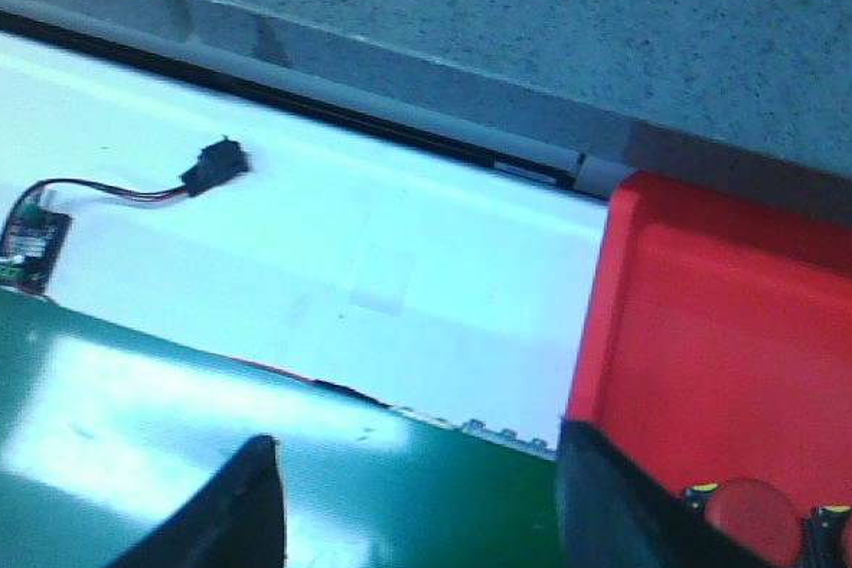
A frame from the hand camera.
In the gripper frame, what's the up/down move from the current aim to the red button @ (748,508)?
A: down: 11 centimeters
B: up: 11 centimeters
A

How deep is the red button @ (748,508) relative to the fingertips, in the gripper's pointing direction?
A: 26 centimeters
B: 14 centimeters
B

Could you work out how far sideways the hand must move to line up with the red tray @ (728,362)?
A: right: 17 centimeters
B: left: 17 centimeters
A

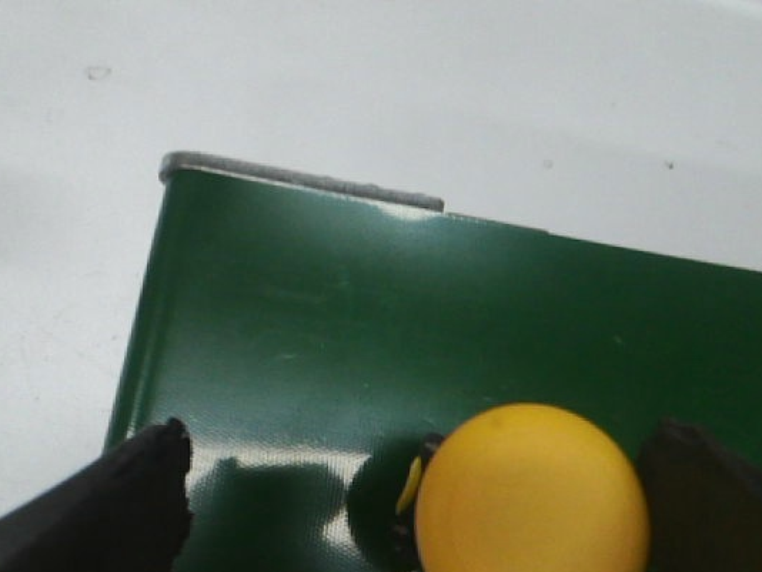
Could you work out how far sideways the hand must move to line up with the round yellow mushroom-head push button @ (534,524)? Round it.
Right: 2 centimeters

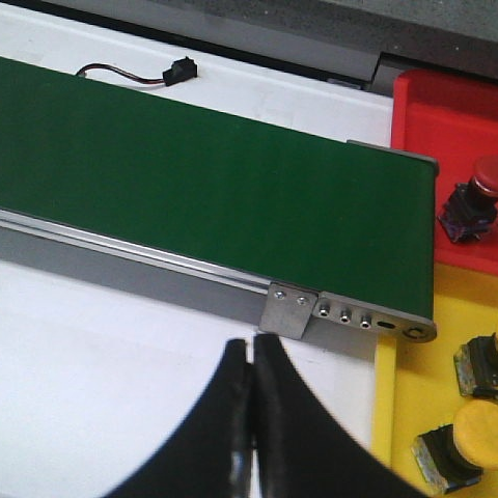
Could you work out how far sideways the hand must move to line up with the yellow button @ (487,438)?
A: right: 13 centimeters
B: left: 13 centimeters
A

